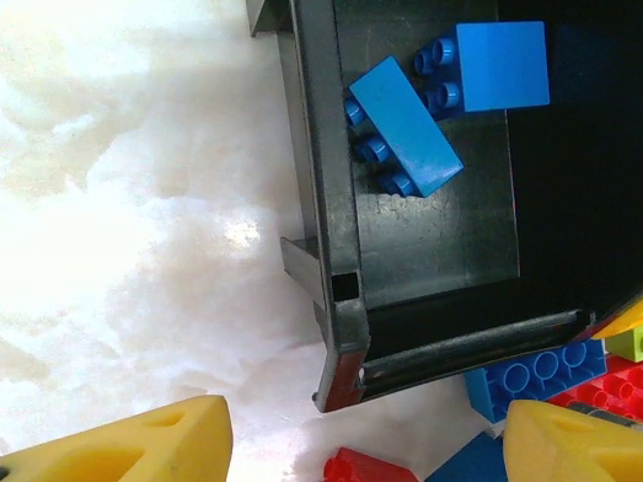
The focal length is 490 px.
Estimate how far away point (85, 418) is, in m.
0.178
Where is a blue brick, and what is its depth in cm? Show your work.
Location: (483, 67)
Edges: (423, 75), (546, 58)
Size in the image = √((546 - 423)² + (75 - 58)²) = 124 px
Real size ≈ 4.8 cm
Distance = focal length · real size / size in the image = 490 · 4.8 / 124 = 19.0 cm
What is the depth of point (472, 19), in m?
0.210
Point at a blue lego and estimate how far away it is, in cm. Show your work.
Location: (419, 159)
Edges: (359, 79), (432, 192)
Size in the image = √((432 - 359)² + (192 - 79)²) = 135 px
Real size ≈ 4.7 cm
Distance = focal length · real size / size in the image = 490 · 4.7 / 135 = 17.1 cm
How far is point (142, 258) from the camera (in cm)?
17.9
